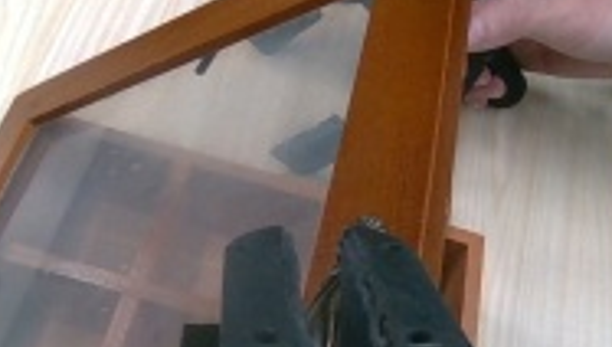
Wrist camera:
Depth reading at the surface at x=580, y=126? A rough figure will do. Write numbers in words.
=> Forty-two centimetres
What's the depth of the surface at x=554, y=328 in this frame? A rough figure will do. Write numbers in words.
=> Thirty-four centimetres
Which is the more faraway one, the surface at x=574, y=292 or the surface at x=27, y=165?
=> The surface at x=574, y=292
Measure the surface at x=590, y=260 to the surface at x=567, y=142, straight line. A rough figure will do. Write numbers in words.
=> Eight centimetres
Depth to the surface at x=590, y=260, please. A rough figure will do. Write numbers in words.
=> Thirty-seven centimetres
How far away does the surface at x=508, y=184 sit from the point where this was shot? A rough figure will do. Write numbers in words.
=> Thirty-nine centimetres
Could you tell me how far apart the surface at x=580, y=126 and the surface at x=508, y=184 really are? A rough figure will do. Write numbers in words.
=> Seven centimetres
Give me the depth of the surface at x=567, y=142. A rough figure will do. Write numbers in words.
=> Forty-one centimetres
